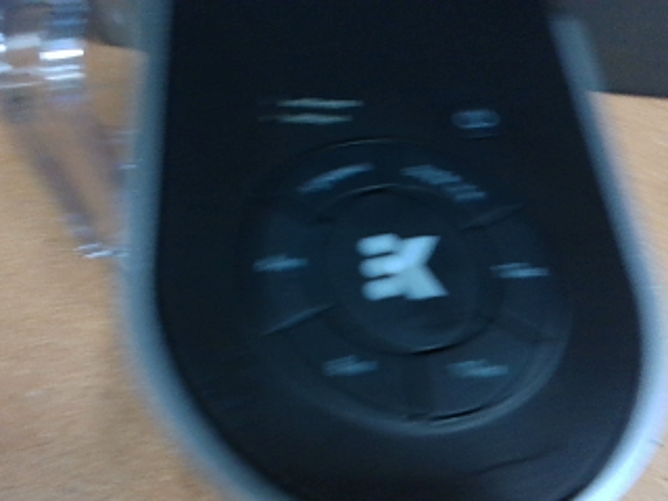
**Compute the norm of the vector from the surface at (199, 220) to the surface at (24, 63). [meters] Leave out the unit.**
0.103

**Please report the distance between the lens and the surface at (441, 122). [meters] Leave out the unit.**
0.159

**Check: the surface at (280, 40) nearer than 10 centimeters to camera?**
Nope.

